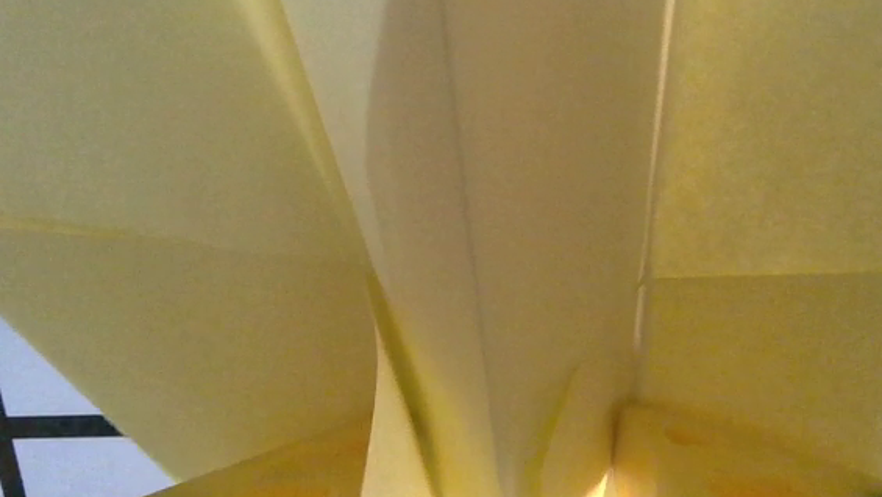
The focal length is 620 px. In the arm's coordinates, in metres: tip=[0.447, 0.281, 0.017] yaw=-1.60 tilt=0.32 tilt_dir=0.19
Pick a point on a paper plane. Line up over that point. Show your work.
Paper plane: pixel (531, 67)
Spot straight below the gripper: (512, 442)
Error right in the picture ≈ 0.004 m
Error up in the picture ≈ 0.054 m
Picture right, in the arm's axes = (cos(yaw), sin(yaw)) = (cos(-1.60), sin(-1.60)) = (-0.029, -1.000)
Picture up, in the arm's axes = (-sin(yaw), cos(yaw)) = (1.000, -0.029)
Move = error right × picture right + error up × picture up = 0.004 × (-0.029, -1.000) + 0.054 × (1.000, -0.029) = (0.054, -0.006) m
Target = tip + move = (0.447, 0.281) + (0.054, -0.006) = (0.501, 0.275) m
Distance to move = √(0.054² + (-0.006)²) = 0.054 m
Lined up already (within 0.02 m)? 0.054 ≥ 0.02, so no
